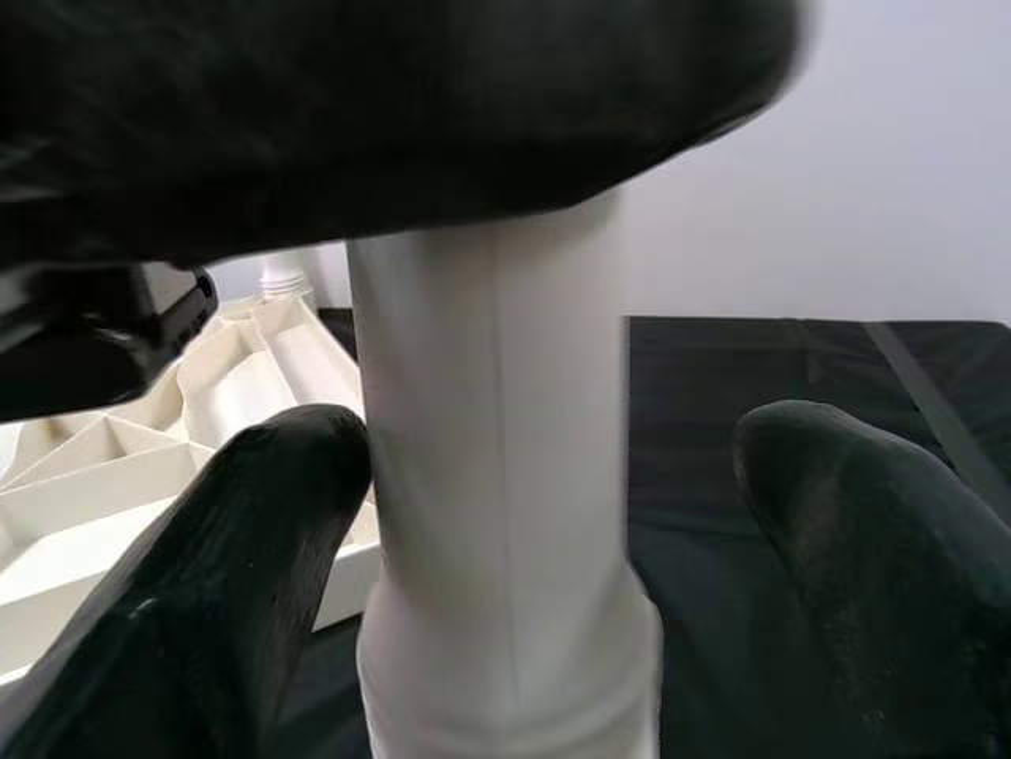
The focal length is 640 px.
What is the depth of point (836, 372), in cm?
43.9
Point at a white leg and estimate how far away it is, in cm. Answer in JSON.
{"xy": [511, 639], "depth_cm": 9.0}
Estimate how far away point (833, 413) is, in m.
0.089
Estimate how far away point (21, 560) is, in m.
0.328
